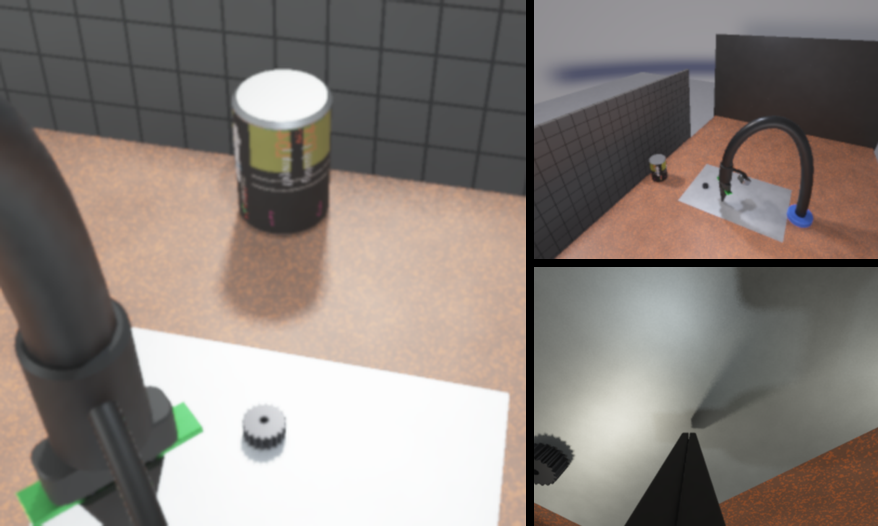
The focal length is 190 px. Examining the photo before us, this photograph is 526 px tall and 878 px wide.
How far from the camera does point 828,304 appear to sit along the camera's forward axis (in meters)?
0.082

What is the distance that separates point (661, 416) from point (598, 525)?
0.151 m

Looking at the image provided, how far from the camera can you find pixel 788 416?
0.111 meters

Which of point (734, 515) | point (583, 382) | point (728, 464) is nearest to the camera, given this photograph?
point (583, 382)

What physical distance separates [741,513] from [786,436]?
91mm

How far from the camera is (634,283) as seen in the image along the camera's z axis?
0.081 meters

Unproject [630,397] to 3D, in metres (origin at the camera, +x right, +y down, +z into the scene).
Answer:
(-0.045, 0.000, 0.109)

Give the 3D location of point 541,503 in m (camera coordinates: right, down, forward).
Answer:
(-0.148, 0.095, 0.167)

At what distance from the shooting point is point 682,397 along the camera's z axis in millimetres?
108

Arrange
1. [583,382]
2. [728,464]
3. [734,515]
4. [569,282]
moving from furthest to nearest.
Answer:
1. [734,515]
2. [728,464]
3. [583,382]
4. [569,282]

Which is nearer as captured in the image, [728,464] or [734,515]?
[728,464]

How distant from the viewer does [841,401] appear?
0.343 feet

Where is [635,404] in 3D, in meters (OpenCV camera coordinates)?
(-0.042, 0.004, 0.112)

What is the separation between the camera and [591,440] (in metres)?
0.128

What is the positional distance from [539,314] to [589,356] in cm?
2.8

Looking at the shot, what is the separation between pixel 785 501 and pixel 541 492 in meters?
0.204

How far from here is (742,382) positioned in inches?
4.01

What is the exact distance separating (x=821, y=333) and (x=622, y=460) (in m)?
0.145

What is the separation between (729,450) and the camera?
0.126 metres

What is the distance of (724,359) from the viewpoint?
96 millimetres

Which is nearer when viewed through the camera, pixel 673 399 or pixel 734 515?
pixel 673 399
